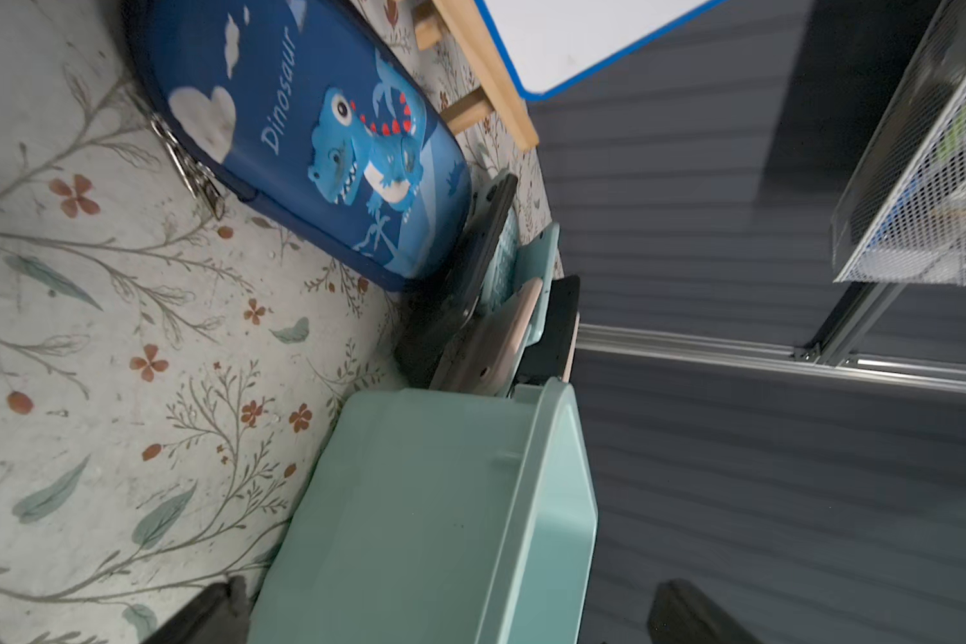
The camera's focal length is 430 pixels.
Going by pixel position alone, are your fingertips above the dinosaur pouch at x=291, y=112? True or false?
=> False.
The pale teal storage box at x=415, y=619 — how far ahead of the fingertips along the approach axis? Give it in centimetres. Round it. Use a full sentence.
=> The fingertips would draw level with the pale teal storage box at x=415, y=619 after a forward move of 6 centimetres.
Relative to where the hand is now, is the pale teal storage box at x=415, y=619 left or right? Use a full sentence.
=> Relative to my fingers, the pale teal storage box at x=415, y=619 is on my left.
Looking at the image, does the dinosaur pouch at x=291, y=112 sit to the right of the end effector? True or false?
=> false
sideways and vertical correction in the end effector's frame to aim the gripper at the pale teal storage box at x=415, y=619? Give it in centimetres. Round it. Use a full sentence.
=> To center the pale teal storage box at x=415, y=619 on the tool axis, the gripper moves 1 centimetre left and 9 centimetres down.
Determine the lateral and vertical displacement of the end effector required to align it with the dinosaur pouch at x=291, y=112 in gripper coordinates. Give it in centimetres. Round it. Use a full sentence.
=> To center the dinosaur pouch at x=291, y=112 on the tool axis, the gripper moves 6 centimetres left and 9 centimetres up.
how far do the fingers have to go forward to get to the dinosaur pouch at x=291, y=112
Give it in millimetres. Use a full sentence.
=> Along where the gripper points, the separation between its tips and the dinosaur pouch at x=291, y=112 is 148 millimetres.
